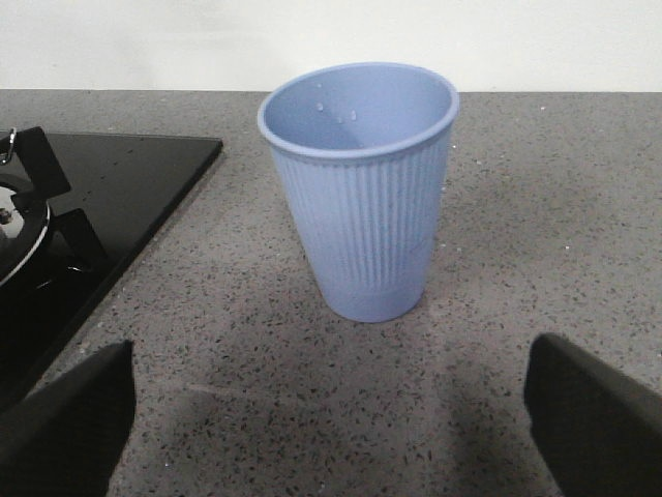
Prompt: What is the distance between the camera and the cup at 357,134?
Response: 9.7 inches

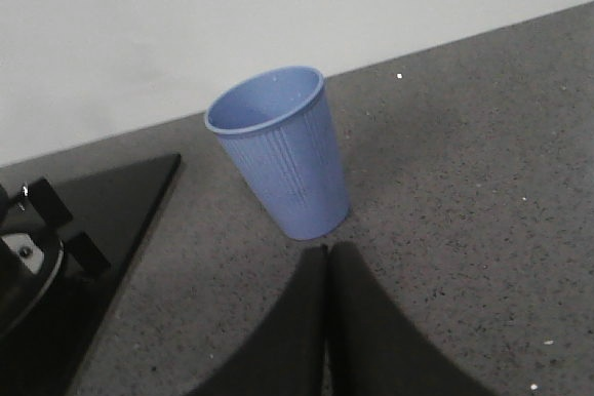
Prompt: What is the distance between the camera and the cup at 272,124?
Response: 11.5 inches

